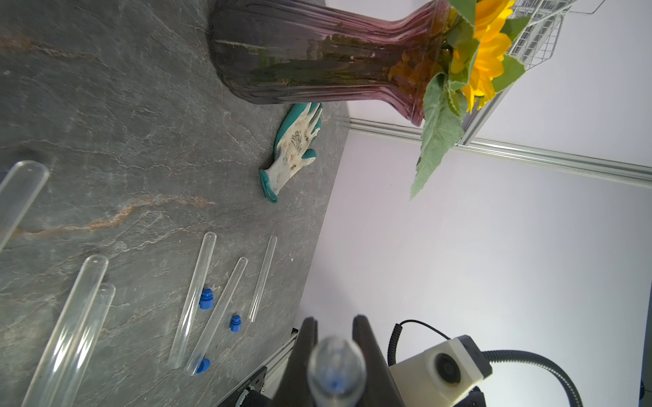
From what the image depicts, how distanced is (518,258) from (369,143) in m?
0.571

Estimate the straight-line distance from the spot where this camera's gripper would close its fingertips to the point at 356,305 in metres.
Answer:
0.706

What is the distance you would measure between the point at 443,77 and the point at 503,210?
2.417ft

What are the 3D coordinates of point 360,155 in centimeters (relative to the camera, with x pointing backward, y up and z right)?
(-82.9, 15.2, 11.7)

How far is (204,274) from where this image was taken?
0.280m

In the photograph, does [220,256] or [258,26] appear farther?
[220,256]

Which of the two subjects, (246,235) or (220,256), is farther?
(246,235)

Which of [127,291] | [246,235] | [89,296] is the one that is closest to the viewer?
[89,296]

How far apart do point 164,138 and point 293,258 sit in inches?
16.99

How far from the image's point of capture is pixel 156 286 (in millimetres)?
230

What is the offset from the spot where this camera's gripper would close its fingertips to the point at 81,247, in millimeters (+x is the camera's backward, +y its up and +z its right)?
(-71, 19, -180)

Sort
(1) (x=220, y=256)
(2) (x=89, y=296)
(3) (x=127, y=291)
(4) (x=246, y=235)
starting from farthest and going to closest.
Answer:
1. (4) (x=246, y=235)
2. (1) (x=220, y=256)
3. (3) (x=127, y=291)
4. (2) (x=89, y=296)

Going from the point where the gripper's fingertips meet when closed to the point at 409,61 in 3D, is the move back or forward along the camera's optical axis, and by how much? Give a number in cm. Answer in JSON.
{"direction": "forward", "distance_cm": 8.5}

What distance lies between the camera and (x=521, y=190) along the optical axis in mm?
719

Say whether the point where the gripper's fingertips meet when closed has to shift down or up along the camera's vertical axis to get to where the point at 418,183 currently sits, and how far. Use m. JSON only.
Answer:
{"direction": "up", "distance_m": 0.065}

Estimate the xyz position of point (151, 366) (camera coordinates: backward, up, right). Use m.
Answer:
(-0.246, -0.167, -0.191)

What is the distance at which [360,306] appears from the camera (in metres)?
0.739

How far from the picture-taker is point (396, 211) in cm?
77.3

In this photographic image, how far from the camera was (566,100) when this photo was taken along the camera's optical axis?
516 mm

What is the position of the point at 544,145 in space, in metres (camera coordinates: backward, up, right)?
(-0.679, 0.155, 0.642)

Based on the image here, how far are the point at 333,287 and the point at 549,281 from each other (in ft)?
2.077

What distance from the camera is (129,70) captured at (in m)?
0.170

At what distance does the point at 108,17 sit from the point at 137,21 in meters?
0.018

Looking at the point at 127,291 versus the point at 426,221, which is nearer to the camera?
the point at 127,291

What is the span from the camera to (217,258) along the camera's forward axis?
1.014 ft

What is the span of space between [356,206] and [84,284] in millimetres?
689

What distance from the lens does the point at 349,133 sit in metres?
0.849
